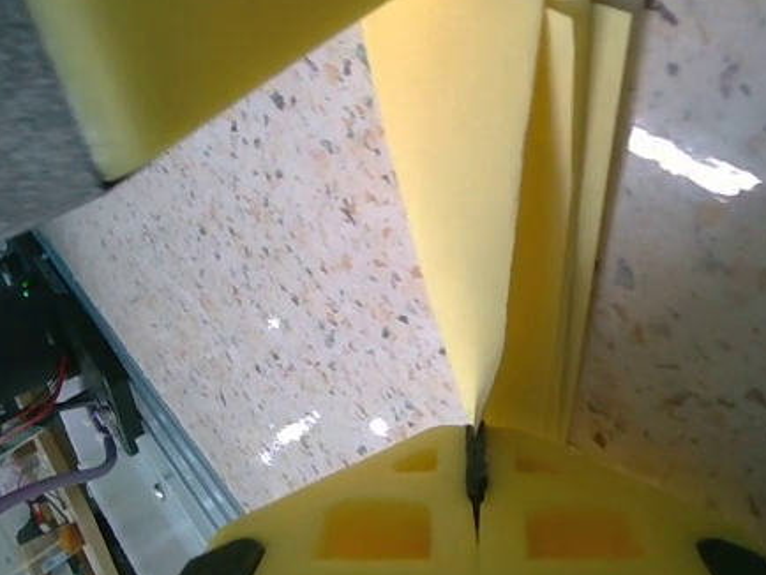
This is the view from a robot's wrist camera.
- Give me the fingertip distance to the yellow paper at pixel (452,46). [centimeters] A rough figure will do.
- 6 centimeters
